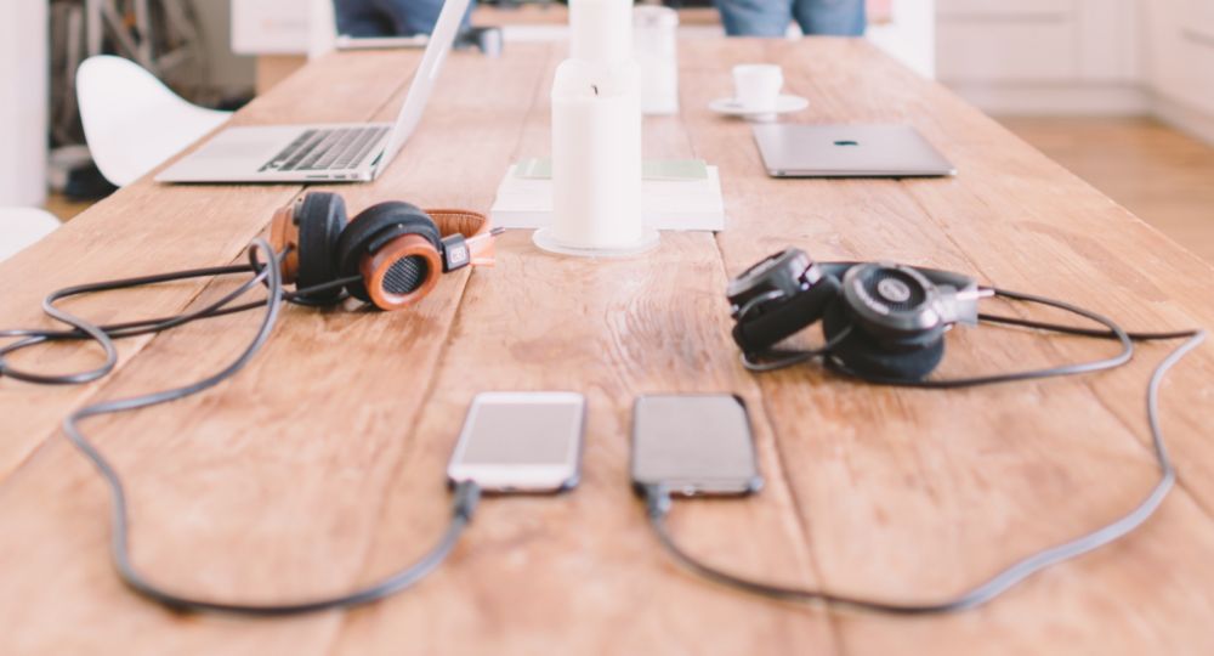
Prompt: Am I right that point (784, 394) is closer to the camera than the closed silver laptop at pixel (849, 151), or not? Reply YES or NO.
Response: YES

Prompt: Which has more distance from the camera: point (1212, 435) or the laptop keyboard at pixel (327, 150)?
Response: the laptop keyboard at pixel (327, 150)

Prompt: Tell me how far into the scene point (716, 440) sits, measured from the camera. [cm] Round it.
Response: about 150 cm

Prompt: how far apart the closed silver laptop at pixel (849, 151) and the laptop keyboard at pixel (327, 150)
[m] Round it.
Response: about 0.73 m

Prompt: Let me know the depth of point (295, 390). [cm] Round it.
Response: about 161 cm

